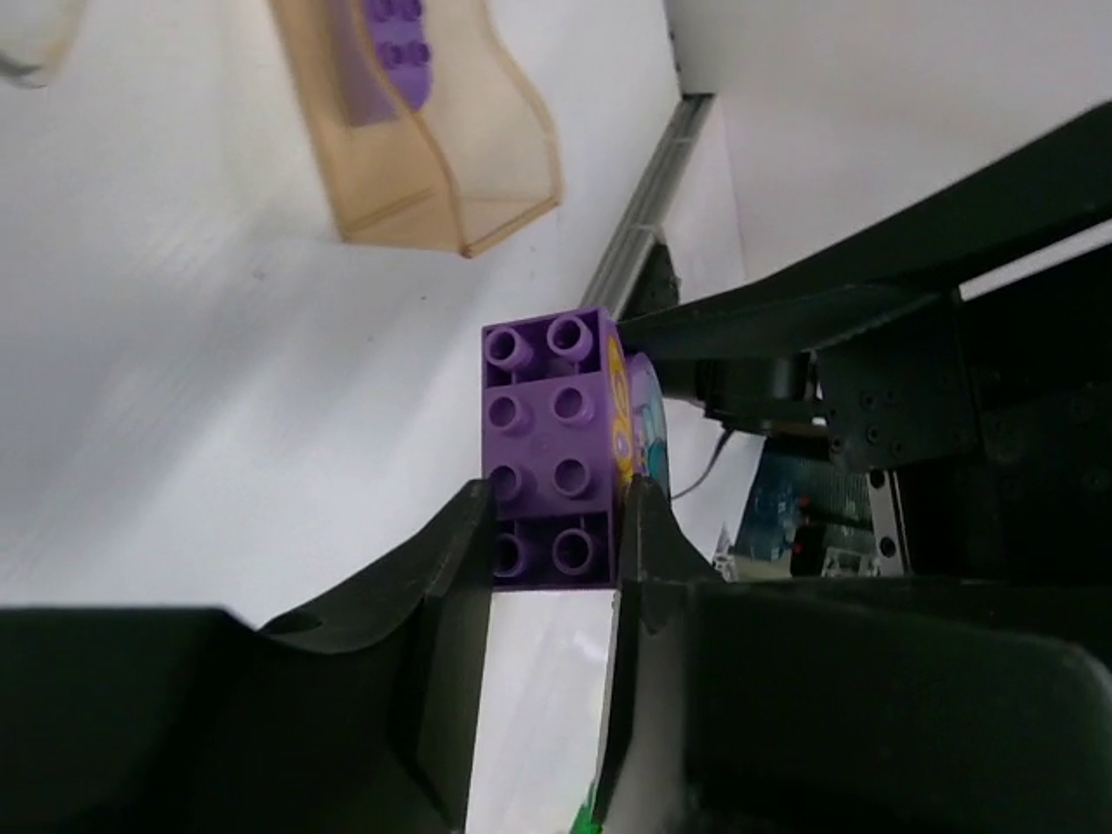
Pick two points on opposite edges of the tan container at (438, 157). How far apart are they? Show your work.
Actual span ≈ 9.2 cm
Edges: (315, 145), (528, 83)
Span in the image = √((528 − 315)² + (145 − 83)²) = 222 px
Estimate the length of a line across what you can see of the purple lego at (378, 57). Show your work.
Actual span ≈ 3.7 cm
Edges: (338, 64), (429, 49)
Span in the image = √((429 − 338)² + (64 − 49)²) = 92 px
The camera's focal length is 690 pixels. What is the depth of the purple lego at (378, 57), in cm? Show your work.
Distance from the camera = focal length × actual span / span in the image = 690 × 3.7 / 92 = 27.8 cm
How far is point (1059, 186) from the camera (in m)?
0.136
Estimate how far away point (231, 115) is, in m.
0.230
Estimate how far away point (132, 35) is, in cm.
19.9
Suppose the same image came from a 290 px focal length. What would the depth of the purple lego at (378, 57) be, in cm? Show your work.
Distance from the camera = focal length × actual span / span in the image = 290 × 3.7 / 92 = 11.7 cm
